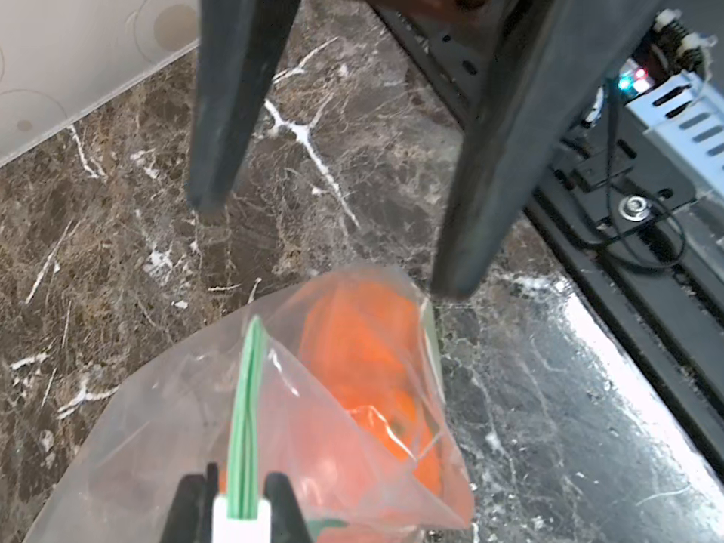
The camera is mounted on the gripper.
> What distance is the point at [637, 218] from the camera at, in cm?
35.7 centimetres
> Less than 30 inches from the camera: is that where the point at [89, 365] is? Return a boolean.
True
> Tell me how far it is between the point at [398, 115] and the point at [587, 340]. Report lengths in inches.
7.8 inches
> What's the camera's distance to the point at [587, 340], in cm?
34.9 centimetres
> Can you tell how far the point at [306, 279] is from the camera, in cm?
38.8 centimetres
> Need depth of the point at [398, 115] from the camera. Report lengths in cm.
42.3 centimetres
